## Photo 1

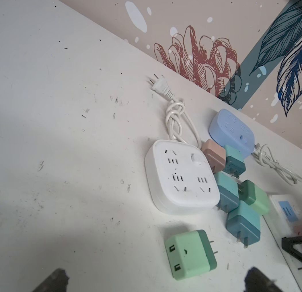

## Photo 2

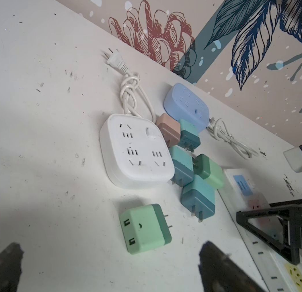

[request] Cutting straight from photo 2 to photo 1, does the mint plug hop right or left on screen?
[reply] right
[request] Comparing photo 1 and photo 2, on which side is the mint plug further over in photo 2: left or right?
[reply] left
